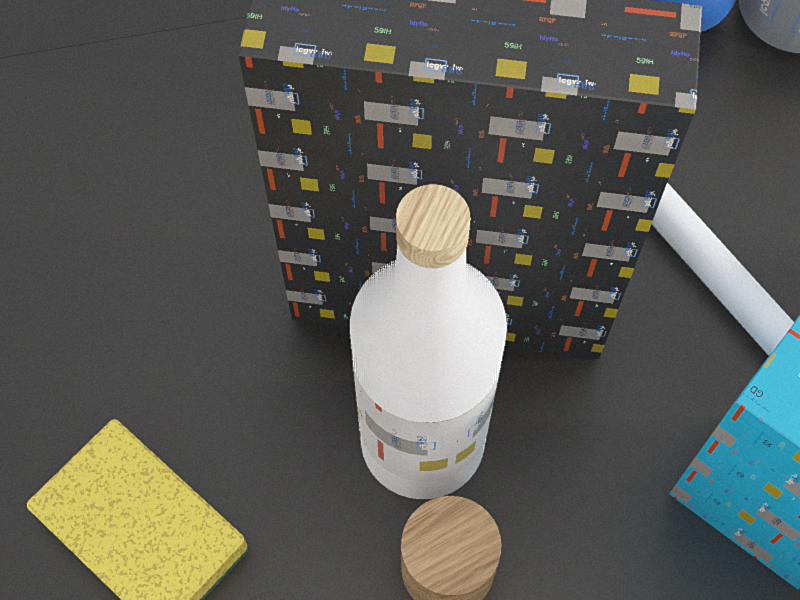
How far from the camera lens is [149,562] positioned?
75.3 cm

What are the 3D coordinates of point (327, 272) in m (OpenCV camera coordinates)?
(-0.042, -0.016, 0.765)

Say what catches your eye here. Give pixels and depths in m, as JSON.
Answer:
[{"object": "cylinder", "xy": [450, 550], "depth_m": 0.725}, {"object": "box", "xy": [480, 124], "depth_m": 0.592}]

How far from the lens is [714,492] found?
74.5 cm

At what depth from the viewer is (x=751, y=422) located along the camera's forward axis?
0.64 meters

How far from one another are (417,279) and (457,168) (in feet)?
0.30

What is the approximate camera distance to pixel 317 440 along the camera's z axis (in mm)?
811

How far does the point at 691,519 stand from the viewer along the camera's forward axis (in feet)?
2.60

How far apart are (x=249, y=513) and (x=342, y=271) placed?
0.16m

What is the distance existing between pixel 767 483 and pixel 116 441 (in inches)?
14.61

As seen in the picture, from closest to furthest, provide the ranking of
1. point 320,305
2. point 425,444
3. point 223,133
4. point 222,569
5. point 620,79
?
point 620,79, point 425,444, point 222,569, point 320,305, point 223,133

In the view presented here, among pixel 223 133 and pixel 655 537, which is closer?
pixel 655 537

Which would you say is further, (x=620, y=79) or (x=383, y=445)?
(x=383, y=445)

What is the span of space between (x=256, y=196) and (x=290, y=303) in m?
0.10

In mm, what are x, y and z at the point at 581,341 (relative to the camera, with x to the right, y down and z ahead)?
(111, 25, 808)

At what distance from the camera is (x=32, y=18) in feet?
6.49

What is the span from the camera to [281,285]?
852mm

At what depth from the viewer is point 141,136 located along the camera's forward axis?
896 mm
